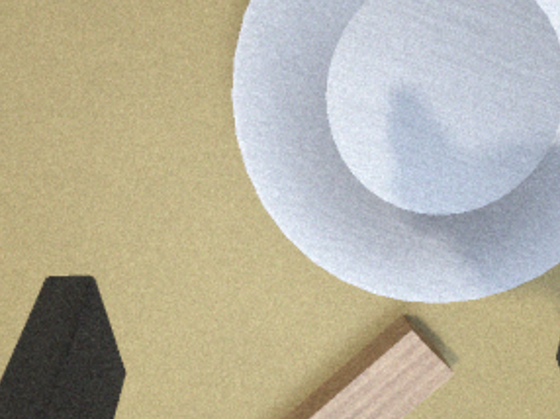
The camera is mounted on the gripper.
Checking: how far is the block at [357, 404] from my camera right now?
~411mm
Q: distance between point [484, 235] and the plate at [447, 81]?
~92mm
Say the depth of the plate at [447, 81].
~388mm
